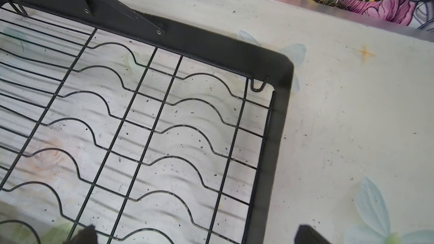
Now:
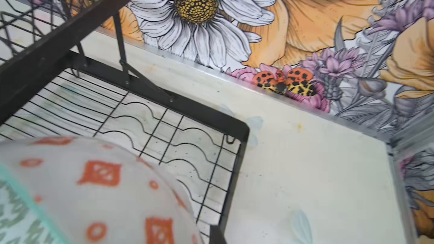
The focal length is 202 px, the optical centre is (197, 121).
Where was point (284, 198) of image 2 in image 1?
[344, 167]
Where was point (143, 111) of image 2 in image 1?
[121, 56]
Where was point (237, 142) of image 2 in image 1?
[269, 88]
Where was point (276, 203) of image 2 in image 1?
[332, 175]
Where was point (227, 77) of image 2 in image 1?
out of view
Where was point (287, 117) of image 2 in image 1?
[344, 40]
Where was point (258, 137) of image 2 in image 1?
[300, 77]
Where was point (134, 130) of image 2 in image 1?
[111, 87]
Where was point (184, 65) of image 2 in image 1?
out of view
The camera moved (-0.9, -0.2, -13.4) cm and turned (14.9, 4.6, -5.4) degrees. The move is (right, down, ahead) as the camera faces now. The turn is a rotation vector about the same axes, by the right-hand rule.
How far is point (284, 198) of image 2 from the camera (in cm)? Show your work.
Same point in image 1: (344, 167)
Lens distortion: small, but non-square pixels can throw off triangulation
Depth by eye: about 36.7 cm
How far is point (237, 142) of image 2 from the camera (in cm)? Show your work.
Same point in image 1: (269, 88)
Lens distortion: small
Without the rotation = (269, 88) rotated by (-14.9, -4.6, 5.4) degrees = (251, 147)
Parallax in x = 251 - 237 = 14 px
Pixels from centre = 251 - 197 = 54 px
Depth = (focal length * move right - pixels from centre * move ahead) / parallax = (202 * (-0.9) - 54 * (-13.4)) / 14 = (-181.8 - (-723.6)) / 14 = 541.8 / 14 = 38.7 cm
